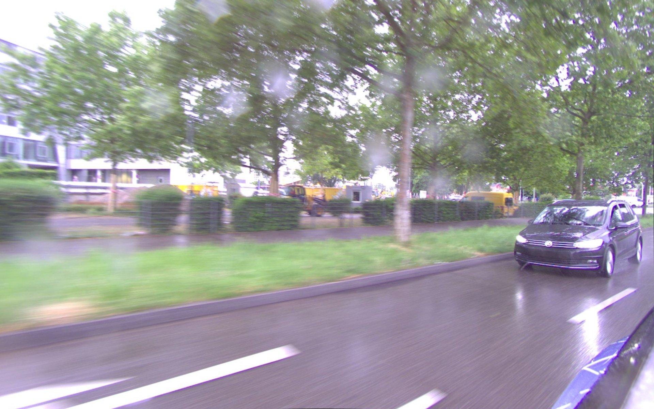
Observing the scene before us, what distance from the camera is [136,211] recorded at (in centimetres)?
1268

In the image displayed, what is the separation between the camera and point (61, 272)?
661 centimetres

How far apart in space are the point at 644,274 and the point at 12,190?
16991 millimetres

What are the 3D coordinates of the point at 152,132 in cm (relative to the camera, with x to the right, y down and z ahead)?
(-843, -323, 1676)

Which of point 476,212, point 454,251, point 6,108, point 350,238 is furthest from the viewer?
point 476,212

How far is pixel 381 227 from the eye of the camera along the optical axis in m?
18.0

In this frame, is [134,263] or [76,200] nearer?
[134,263]

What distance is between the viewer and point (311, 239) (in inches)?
474

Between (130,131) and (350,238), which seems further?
(130,131)

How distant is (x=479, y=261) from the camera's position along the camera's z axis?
8581mm

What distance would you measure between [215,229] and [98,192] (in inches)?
1139

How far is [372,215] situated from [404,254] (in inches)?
456

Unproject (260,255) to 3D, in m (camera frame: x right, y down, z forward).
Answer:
(-1.63, 1.38, 8.90)

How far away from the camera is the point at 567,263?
7.16 meters

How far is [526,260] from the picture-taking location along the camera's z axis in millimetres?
7580

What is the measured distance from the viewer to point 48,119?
2214 cm

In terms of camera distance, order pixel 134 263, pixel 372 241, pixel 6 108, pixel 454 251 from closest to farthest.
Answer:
1. pixel 134 263
2. pixel 454 251
3. pixel 372 241
4. pixel 6 108

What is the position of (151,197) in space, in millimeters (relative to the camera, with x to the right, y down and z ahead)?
(-6519, -132, 12908)

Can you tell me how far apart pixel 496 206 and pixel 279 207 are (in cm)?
1955

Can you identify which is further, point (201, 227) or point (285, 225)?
point (285, 225)

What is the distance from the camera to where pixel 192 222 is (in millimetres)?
13954

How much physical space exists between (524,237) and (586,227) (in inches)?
49.0

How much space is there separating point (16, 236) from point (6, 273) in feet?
21.6
